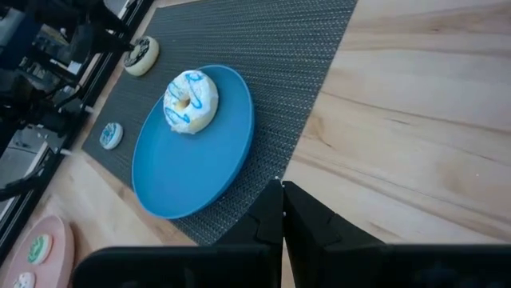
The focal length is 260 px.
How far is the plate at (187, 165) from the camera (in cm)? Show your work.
True size: about 19.3 cm
Opposite edges: (151, 214), (236, 72)
Size in the image = sqrt((236 - 151)^2 + (214 - 72)^2) = 165 px
Depth = focal length * true size / size in the image = 260 * 19.3 / 165 = 30.4 cm
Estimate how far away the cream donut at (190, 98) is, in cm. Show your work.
True size: about 8.0 cm
Opposite edges: (187, 133), (194, 70)
Size in the image = sqrt((194 - 187)^2 + (133 - 70)^2) = 63 px
Depth = focal length * true size / size in the image = 260 * 8.0 / 63 = 33.0 cm
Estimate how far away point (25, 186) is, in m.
0.553
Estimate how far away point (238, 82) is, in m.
0.308
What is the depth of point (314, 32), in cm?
30.4
